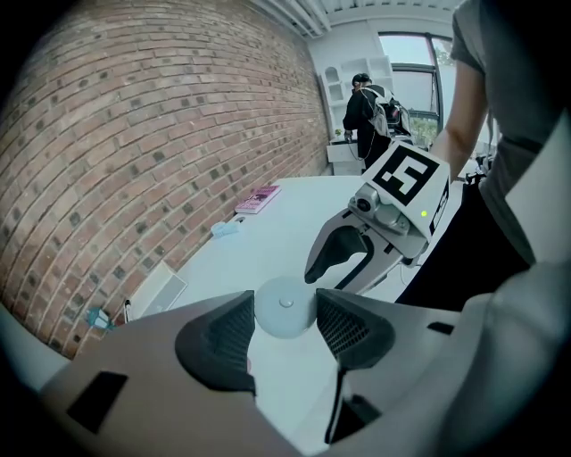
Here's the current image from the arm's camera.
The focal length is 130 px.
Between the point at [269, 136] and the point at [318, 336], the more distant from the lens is the point at [269, 136].
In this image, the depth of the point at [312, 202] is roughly 57.3 centimeters.
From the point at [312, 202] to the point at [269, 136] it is 63.9 centimeters.
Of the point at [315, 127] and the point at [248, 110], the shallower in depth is the point at [248, 110].
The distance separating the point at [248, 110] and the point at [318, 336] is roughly 104.6 centimeters.
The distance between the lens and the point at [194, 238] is 52.5 centimeters.
